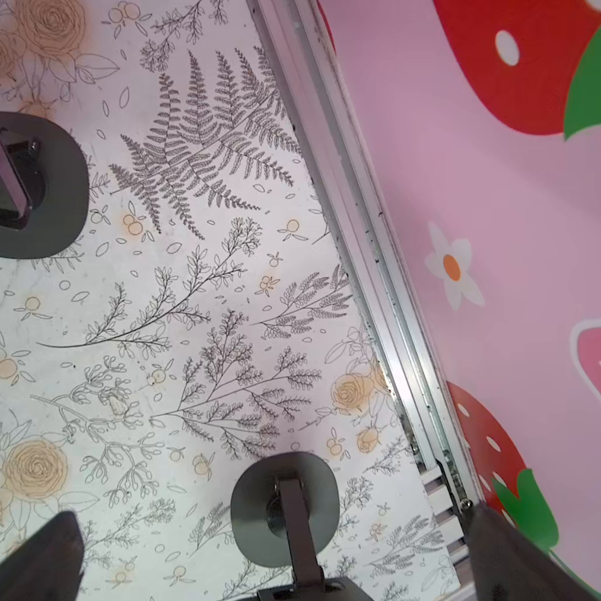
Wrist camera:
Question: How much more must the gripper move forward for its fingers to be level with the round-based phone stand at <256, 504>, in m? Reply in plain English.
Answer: The remaining forward travel before the fingers are even with the round-based phone stand at <256, 504> is 0.140 metres.

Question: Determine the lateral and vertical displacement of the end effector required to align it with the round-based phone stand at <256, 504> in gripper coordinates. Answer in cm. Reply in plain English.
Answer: To center the round-based phone stand at <256, 504> on the tool axis, the gripper moves 1.1 centimetres to the left and 16.4 centimetres down.

